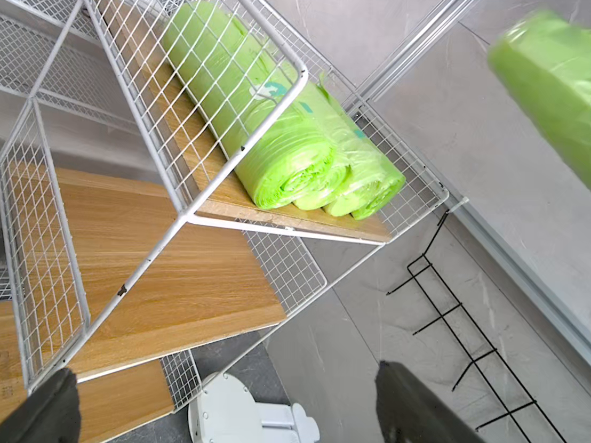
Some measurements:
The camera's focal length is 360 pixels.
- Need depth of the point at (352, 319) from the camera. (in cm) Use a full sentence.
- The estimated depth of the point at (352, 319) from the camera is 79.1 centimetres.
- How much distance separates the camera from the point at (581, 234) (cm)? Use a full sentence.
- From the viewpoint of this photo, the point at (581, 234) is 62.0 centimetres away.
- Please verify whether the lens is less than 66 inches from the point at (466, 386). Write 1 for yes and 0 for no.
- 1
